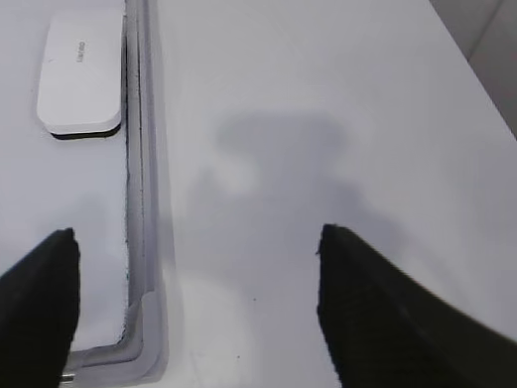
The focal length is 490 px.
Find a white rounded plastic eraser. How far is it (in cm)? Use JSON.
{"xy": [78, 102], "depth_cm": 35.5}
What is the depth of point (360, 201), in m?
0.345
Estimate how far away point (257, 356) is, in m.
0.286
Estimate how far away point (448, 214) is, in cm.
33.9
